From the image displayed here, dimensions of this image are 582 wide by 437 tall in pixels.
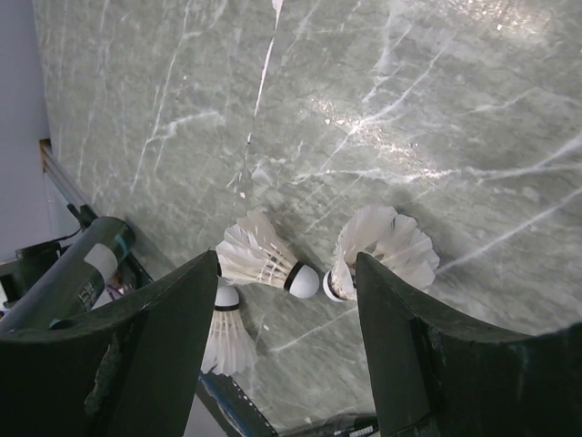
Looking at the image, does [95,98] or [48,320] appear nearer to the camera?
[48,320]

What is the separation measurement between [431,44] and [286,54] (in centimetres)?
10.6

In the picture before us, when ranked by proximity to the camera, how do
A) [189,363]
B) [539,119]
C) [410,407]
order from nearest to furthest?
[410,407], [189,363], [539,119]

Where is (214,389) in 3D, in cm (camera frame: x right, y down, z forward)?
(-11.7, 24.2, 49.8)

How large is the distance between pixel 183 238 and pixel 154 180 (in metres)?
0.08

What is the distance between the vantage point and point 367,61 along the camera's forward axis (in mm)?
218

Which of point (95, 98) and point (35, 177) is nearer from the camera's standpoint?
point (95, 98)

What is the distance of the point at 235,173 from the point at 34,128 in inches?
23.01

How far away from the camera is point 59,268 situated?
40.1 cm

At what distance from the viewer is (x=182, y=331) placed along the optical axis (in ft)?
0.35

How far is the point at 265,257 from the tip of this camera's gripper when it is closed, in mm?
138

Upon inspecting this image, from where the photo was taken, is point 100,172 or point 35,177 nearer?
point 100,172

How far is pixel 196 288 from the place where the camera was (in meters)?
0.12

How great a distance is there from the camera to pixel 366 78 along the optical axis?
0.22 meters

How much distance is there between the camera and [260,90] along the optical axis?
283 mm

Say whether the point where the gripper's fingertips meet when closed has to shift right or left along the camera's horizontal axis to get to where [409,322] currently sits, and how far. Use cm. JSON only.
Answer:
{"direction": "right", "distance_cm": 3.0}

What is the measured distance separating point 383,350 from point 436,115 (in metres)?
0.15

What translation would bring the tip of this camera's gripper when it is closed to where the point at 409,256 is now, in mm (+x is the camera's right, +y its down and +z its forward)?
(77, 7, 81)

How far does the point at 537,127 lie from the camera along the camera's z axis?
17.1 centimetres

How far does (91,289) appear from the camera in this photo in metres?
0.41

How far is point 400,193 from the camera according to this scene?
229mm

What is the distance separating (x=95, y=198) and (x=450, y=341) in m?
0.66

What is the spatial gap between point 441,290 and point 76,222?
705 millimetres

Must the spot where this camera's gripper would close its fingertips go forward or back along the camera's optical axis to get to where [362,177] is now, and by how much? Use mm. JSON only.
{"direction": "forward", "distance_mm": 96}

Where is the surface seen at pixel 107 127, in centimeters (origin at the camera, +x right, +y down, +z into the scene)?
(-26.3, -12.4, 49.1)

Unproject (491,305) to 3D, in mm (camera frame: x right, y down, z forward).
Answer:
(115, 53, 211)

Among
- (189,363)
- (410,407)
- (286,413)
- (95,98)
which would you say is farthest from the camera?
(95,98)
